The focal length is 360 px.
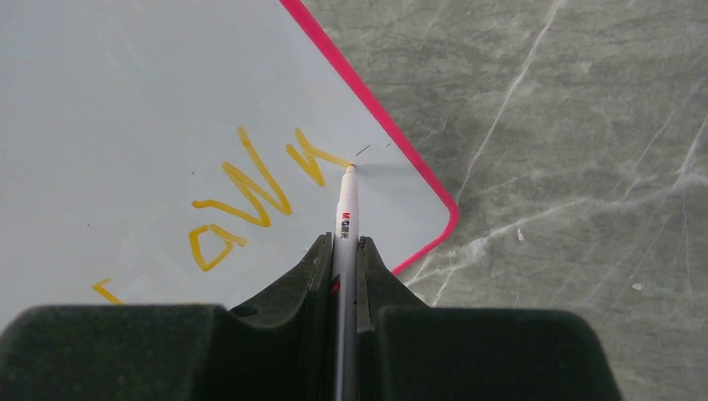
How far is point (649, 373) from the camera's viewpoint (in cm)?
22.9

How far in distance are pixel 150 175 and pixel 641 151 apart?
29.1cm

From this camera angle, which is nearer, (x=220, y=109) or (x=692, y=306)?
(x=220, y=109)

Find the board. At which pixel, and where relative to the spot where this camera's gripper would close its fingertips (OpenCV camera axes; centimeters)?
[124, 83], offset (-8.1, -6.1, -1.7)

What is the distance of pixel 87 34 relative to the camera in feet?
0.390

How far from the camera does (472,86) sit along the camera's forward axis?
26.7cm

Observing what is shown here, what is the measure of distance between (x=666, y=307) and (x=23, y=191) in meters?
0.359

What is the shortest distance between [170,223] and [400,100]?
0.183 metres

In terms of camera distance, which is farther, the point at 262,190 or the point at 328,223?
the point at 328,223

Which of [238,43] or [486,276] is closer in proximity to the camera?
[238,43]

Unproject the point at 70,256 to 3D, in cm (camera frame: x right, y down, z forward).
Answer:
(-15.4, 3.1, 19.0)

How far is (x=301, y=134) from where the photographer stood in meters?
0.166

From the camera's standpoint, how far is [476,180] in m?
0.263

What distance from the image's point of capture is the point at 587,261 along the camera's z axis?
0.791ft

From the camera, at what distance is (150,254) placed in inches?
7.94

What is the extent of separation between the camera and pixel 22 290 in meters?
0.195

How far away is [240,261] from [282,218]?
44 mm

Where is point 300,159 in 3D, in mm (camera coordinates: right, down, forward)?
(-29, -19, 177)

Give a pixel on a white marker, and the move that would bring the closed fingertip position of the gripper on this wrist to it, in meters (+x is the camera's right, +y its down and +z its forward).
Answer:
(346, 219), offset (0.000, -0.011, -0.007)
